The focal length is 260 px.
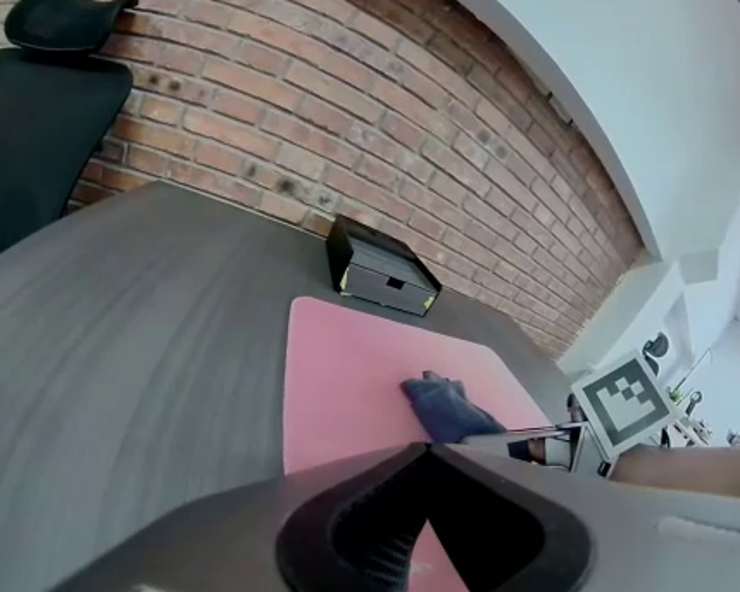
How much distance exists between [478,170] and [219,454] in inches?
31.09

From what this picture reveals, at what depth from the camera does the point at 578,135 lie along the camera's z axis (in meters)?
0.614

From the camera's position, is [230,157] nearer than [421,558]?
No

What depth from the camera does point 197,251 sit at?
1.212 feet

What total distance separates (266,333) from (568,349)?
4.930 ft

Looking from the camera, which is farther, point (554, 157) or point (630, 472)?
point (554, 157)

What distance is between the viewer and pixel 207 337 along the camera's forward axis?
24.8 cm

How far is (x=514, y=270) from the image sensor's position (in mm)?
840

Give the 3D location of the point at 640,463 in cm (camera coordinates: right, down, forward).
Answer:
(19.7, 12.4, 10.4)

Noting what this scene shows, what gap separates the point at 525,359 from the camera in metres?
0.597

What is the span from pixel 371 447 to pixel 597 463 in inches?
7.44

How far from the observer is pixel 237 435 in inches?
7.00

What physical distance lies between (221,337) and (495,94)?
79.9 centimetres

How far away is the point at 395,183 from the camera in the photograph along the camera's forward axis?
64.6cm

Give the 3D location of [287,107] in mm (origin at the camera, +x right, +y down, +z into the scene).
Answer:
(-197, -416, 524)

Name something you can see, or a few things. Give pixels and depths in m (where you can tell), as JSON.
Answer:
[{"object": "black box", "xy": [382, 268], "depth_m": 0.483}, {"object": "bunched dark blue cloth", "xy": [447, 403], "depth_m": 0.257}, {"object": "black office chair", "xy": [16, 113]}]

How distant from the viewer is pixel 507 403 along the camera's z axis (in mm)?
372

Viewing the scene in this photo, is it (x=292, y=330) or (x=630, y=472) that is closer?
(x=630, y=472)
